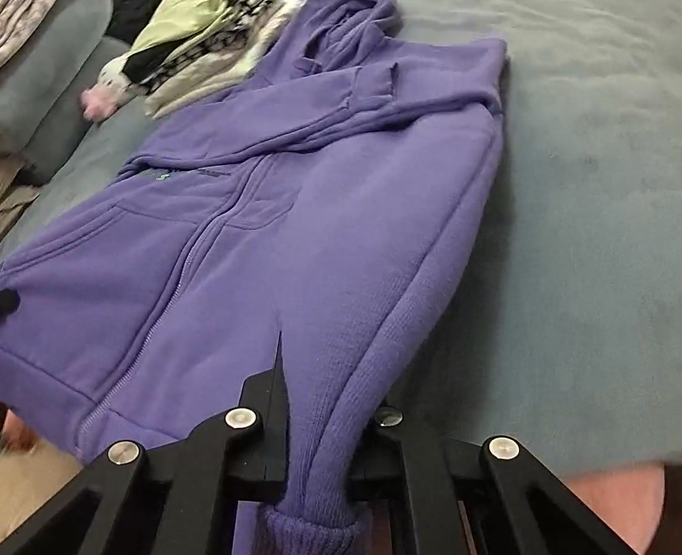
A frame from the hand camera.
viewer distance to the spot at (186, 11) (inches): 22.9
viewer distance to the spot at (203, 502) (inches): 2.3
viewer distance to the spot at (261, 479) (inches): 2.8
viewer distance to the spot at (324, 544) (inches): 3.0
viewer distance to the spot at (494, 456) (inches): 2.8
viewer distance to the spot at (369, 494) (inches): 3.1
